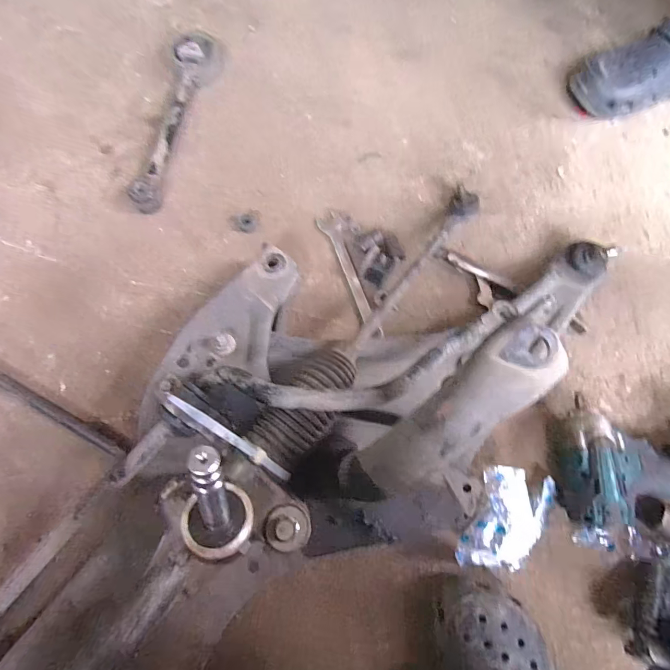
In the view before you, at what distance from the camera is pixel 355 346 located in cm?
45.7

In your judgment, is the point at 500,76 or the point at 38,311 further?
the point at 500,76

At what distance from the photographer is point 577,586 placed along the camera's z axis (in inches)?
18.28

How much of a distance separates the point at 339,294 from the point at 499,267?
231 millimetres

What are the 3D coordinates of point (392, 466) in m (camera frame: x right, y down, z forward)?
(0.042, 0.097, 0.305)

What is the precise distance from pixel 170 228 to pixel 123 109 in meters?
0.221

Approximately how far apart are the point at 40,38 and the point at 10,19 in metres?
0.057

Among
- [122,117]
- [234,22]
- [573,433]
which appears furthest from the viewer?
[234,22]

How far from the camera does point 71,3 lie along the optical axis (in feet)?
2.212

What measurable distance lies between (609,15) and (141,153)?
0.849m

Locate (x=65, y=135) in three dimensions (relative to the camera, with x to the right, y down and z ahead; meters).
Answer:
(-0.394, -0.292, 0.601)

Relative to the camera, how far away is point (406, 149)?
0.639 meters

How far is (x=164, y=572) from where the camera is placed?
13.73 inches

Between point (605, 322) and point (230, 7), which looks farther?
point (230, 7)

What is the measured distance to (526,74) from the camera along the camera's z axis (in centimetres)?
68.1

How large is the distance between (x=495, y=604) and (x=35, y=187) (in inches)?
30.14

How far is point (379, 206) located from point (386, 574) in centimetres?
48.0

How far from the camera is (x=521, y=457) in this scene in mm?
503

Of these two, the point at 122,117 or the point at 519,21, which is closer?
the point at 122,117

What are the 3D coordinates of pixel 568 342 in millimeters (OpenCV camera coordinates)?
(314, 9, 554)

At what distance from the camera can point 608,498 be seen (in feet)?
1.434

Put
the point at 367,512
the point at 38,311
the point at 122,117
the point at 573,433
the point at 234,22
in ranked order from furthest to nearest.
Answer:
the point at 234,22, the point at 122,117, the point at 38,311, the point at 573,433, the point at 367,512

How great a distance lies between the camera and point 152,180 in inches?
22.50
